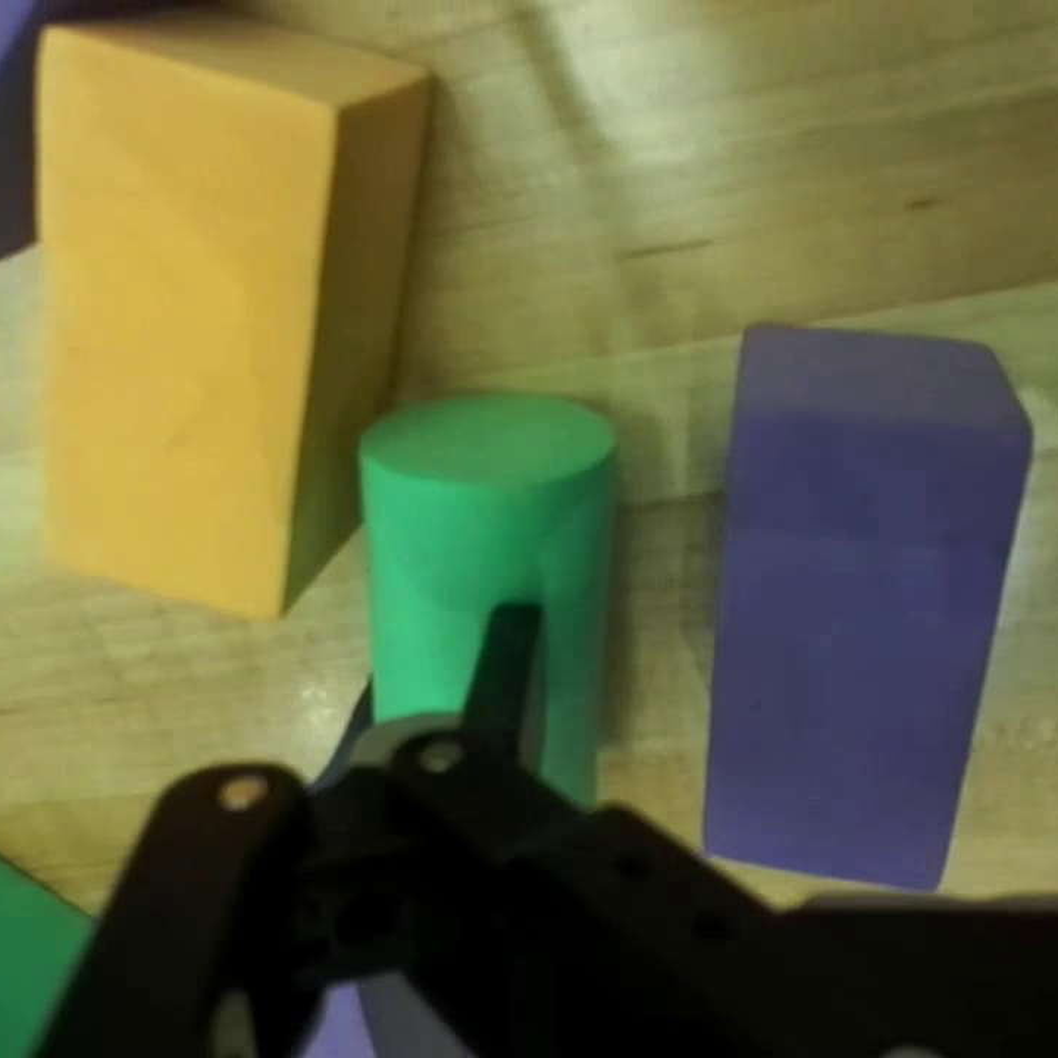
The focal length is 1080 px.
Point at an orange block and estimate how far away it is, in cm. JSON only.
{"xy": [188, 307], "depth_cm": 13.8}
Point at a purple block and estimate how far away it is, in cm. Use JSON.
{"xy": [866, 600], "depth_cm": 13.7}
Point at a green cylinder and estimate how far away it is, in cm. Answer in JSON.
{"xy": [490, 531], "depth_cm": 14.5}
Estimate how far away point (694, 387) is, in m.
0.173
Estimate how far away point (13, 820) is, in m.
0.234
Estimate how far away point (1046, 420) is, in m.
0.169
